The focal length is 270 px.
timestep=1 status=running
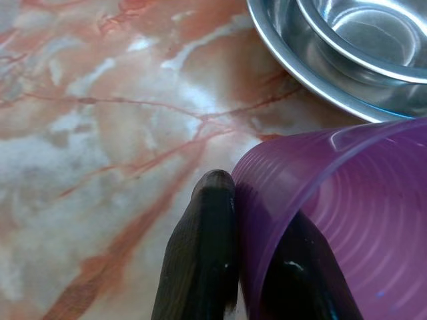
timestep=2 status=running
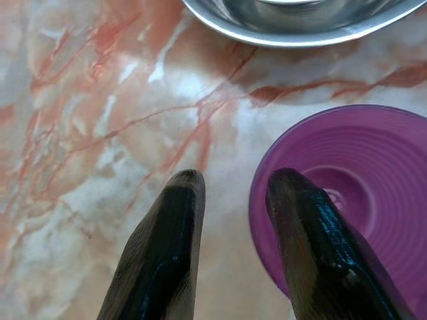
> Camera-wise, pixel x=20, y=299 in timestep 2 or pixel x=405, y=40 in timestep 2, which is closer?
Pixel x=405, y=40 in timestep 2
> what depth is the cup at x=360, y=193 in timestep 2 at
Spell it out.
One hundred sixty-seven millimetres
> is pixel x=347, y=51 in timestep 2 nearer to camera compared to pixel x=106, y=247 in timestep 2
Yes
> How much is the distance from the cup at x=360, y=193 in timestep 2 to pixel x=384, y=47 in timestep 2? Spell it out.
Ninety-four millimetres
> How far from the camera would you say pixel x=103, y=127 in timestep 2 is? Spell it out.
Two hundred twenty-six millimetres
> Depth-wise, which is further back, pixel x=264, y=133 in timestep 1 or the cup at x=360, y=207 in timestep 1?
Pixel x=264, y=133 in timestep 1
